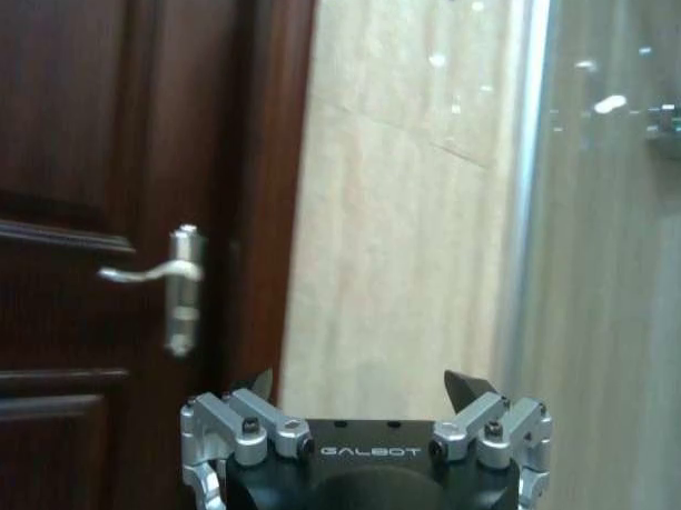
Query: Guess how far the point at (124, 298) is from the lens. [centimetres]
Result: Somewhere near 52 centimetres.
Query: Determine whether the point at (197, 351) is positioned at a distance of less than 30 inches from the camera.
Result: yes
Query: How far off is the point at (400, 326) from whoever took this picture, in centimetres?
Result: It's 64 centimetres away.
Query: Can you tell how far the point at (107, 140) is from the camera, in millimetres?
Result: Roughly 507 millimetres.
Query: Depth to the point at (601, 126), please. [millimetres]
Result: Somewhere near 828 millimetres.
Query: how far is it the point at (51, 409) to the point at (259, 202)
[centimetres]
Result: Best guess: 35 centimetres.
